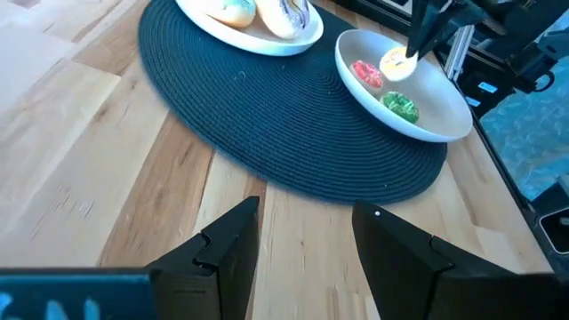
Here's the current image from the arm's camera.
<question>Say the depth of point (244,20).
(A) 21.7 in
(B) 38.7 in
(C) 12.2 in
(D) 68.9 in</question>
<answer>(C) 12.2 in</answer>
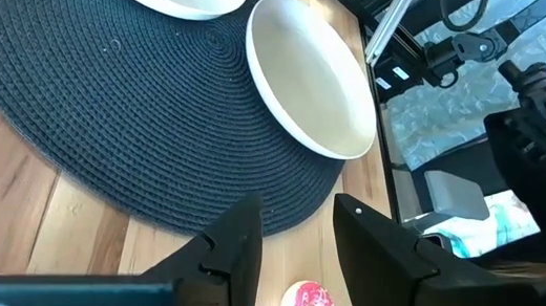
<question>Say the depth of point (309,225).
(A) 5.9 in
(B) 8.6 in
(C) 12.7 in
(D) 18.6 in</question>
<answer>(C) 12.7 in</answer>
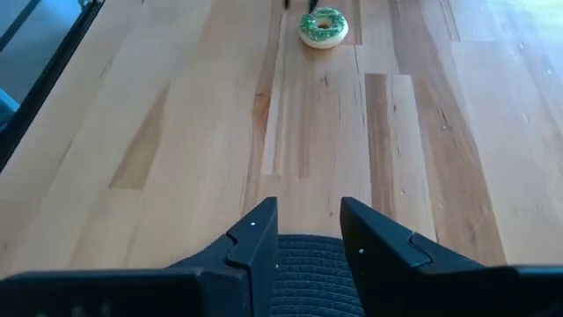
<question>Say the depth of point (505,230).
(A) 7.8 in
(B) 13.3 in</question>
<answer>(A) 7.8 in</answer>
